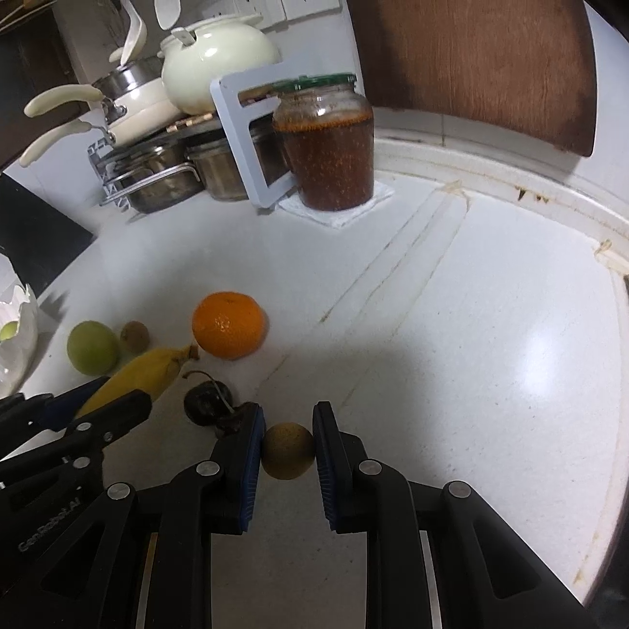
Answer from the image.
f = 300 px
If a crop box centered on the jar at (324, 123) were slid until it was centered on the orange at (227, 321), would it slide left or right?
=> left
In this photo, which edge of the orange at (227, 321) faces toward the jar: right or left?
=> right
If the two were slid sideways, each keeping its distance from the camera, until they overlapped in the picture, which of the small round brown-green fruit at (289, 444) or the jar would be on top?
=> the small round brown-green fruit
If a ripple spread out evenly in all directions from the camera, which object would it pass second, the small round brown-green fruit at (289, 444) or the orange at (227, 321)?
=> the orange
